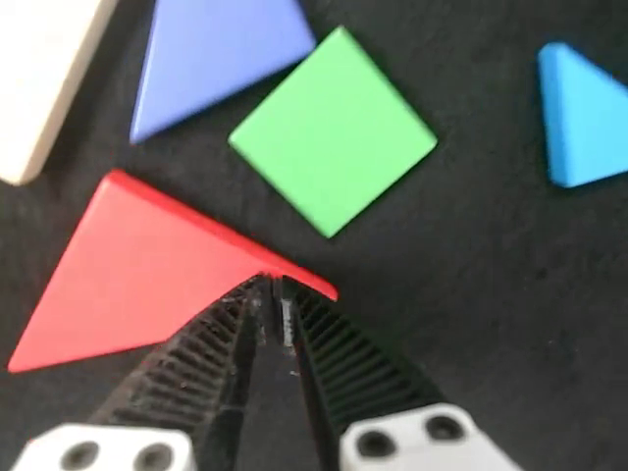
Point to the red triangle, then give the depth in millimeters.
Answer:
(148,284), 117 millimeters

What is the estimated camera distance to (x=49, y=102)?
0.328ft

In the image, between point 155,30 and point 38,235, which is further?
point 38,235

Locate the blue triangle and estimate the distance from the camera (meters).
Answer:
(583, 119), 0.103 meters

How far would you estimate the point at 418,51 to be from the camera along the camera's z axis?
103mm

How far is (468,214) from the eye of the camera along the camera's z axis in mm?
119

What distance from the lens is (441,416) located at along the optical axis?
7.9 cm

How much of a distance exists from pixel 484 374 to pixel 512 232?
0.049 metres

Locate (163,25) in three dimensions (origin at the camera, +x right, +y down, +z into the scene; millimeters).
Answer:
(-30, -42, 92)

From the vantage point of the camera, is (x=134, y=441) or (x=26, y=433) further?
(x=26, y=433)

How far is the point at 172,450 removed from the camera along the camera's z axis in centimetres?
7.3

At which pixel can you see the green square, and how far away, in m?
(334, 142), 0.102 m

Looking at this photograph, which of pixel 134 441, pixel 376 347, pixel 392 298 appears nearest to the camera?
pixel 134 441

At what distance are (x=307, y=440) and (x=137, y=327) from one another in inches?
2.70

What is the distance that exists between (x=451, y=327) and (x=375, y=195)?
52 millimetres

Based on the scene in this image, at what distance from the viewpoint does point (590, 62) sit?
10.4 cm

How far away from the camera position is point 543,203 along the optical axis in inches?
4.65

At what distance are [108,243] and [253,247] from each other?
0.118 ft

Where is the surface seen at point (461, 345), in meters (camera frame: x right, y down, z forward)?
(0.046, 0.036, 0.136)

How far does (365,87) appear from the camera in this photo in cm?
9.7

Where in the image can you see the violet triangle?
[216,48]
